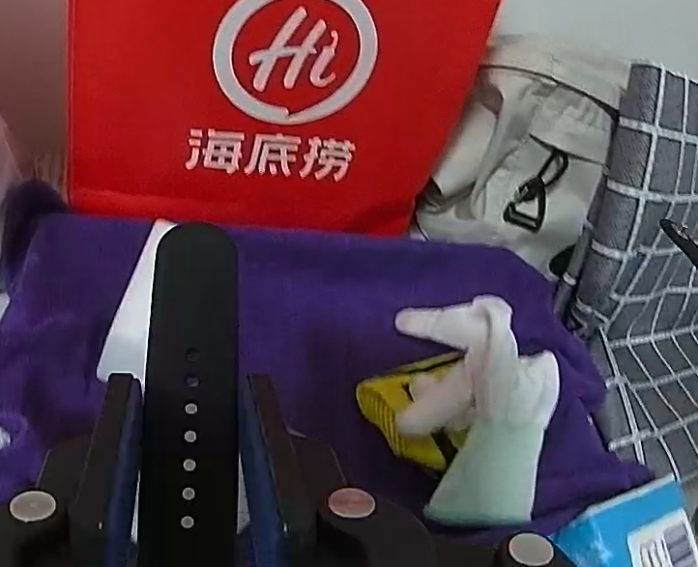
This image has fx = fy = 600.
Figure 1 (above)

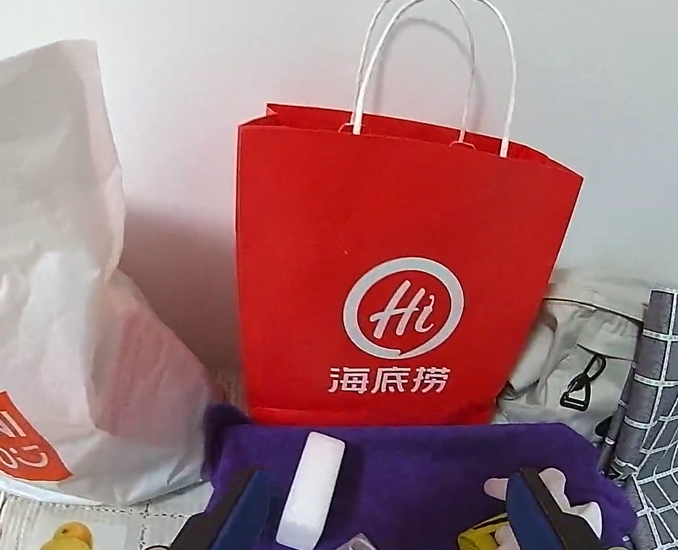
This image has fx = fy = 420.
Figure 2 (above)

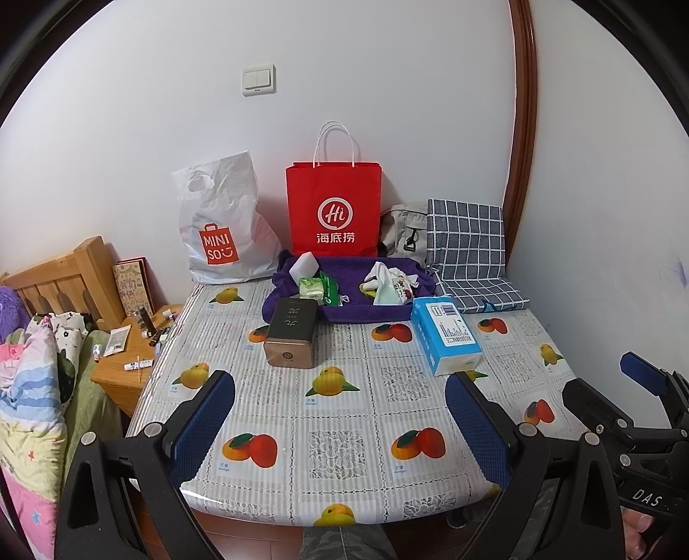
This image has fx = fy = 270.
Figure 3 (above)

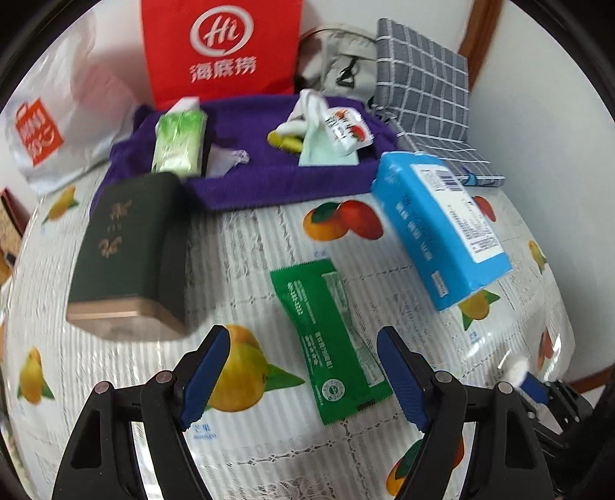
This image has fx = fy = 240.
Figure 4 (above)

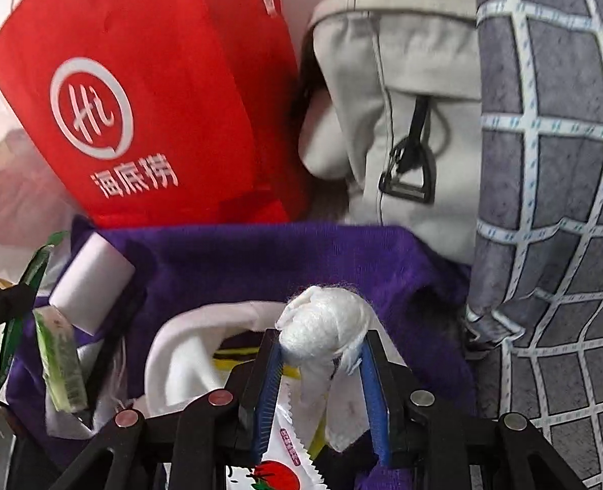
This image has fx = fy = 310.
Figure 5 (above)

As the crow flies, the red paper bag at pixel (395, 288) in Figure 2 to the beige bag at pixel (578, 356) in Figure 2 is 8.6 inches.
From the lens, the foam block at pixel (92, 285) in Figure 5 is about 8.7 inches away.
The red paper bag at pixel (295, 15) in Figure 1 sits 10.5 inches from the camera.
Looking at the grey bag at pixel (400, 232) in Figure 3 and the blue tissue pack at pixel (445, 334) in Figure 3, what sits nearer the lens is the blue tissue pack.
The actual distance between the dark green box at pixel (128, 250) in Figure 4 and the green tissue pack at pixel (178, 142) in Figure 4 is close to 5.7 inches.
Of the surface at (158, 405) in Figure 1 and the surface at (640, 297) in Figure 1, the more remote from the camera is the surface at (640, 297) in Figure 1.
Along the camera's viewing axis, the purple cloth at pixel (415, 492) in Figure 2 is 12.4 inches out.
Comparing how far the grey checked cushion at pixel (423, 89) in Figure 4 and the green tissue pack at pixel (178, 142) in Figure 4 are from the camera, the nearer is the green tissue pack.
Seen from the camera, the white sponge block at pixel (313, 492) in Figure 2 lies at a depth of 10.1 inches.
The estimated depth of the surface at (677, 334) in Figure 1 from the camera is 19.7 inches.
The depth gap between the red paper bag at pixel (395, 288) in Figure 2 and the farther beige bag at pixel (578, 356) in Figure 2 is 3.0 inches.
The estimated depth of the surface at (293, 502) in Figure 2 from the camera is 9.8 inches.
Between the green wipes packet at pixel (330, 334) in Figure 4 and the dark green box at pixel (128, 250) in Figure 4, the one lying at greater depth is the green wipes packet.
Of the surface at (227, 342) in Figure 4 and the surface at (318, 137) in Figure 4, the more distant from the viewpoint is the surface at (318, 137) in Figure 4.
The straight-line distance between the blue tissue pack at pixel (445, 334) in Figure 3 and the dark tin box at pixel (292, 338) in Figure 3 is 10.4 inches.
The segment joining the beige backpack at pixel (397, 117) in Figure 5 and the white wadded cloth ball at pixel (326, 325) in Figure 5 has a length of 4.8 inches.
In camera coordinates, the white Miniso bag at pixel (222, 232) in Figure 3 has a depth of 21.0 inches.
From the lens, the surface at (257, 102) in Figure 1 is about 11.7 inches away.
